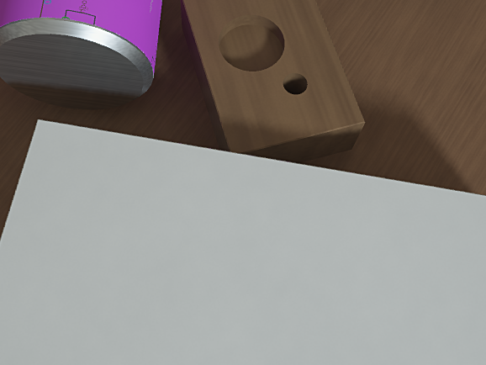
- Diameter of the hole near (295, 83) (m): 0.011
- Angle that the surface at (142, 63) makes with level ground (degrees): 78
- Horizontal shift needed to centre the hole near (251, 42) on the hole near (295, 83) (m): 0.029
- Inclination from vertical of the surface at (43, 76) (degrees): 0
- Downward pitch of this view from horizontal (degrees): 69
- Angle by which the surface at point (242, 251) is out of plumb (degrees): 90
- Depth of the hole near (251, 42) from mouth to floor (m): 0.008
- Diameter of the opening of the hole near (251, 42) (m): 0.031
